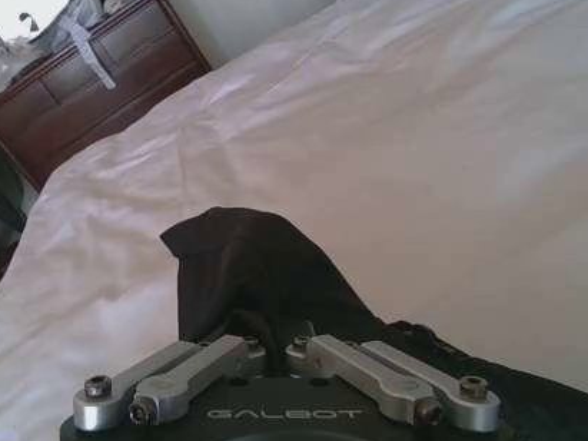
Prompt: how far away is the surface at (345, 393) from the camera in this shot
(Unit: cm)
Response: Around 13.9cm.

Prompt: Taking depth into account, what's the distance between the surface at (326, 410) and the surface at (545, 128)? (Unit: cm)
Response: Roughly 44.3cm.

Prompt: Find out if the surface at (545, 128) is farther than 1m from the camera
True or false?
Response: False.

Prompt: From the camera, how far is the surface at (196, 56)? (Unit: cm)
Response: The camera is 284.6cm from the surface at (196, 56).

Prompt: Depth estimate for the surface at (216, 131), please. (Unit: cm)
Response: Roughly 103.3cm.

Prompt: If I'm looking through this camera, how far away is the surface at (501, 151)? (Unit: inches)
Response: Maybe 20.0in.

